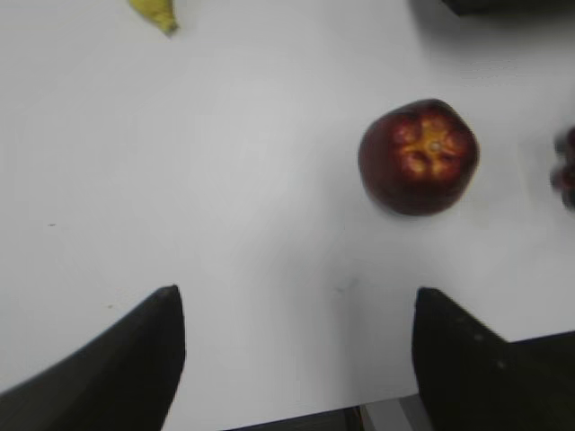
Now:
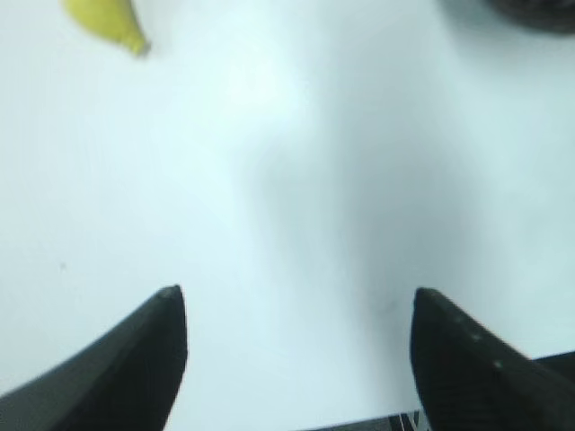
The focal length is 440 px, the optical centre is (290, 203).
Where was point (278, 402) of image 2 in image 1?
[216, 345]
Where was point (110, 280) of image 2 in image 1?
[55, 211]
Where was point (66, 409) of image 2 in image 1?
on the gripper
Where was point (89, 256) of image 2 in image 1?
[36, 185]
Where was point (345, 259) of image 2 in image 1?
[287, 189]
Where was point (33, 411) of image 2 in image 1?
on the gripper
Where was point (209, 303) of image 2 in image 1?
[153, 236]
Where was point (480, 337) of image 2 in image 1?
on the gripper
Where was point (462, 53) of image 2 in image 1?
out of view
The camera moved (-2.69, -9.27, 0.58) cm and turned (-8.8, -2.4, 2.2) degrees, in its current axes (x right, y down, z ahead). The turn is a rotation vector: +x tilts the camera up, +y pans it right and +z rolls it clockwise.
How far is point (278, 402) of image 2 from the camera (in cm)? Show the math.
In image 1: (216, 345)
Lens distortion: small
Without the rotation = (216, 345) rotated by (8.8, 2.4, -2.2) degrees = (241, 275)
Shift in y = 275 - 402 = -127 px
Pixels from centre = 275 - 203 = 72 px
Depth = (focal length * move down - pixels from centre * move ahead) / shift = (440 * (-9.27) - 72 * 0.58) / (-127) = (-4078.8 - 41.76) / (-127) = -4120.56 / (-127) = 32.4 cm
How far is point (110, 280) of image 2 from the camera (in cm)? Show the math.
In image 1: (55, 211)
Lens distortion: small
Without the rotation = (55, 211) rotated by (8.8, 2.4, -2.2) degrees = (76, 152)
Shift in y = 152 - 280 = -128 px
Pixels from centre = 152 - 203 = -51 px
Depth = (focal length * move down - pixels from centre * move ahead) / shift = (440 * (-9.27) - (-51) * 0.58) / (-128) = (-4078.8 - (-29.58)) / (-128) = -4049.22 / (-128) = 31.6 cm
